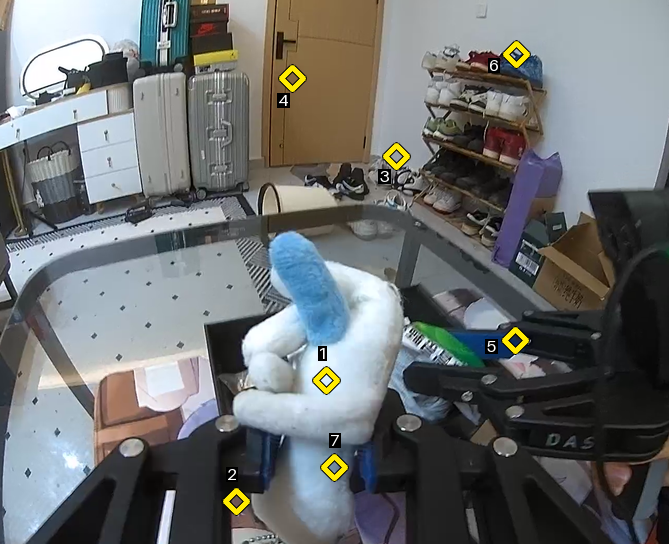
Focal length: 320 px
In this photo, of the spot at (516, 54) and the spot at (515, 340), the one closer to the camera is the spot at (515, 340).
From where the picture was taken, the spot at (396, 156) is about 233.7 cm away.
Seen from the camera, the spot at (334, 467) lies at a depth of 8.0 cm.
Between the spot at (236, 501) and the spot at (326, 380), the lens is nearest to the spot at (326, 380).
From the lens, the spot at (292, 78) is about 200.0 cm away.
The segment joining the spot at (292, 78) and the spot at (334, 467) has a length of 242.8 cm.
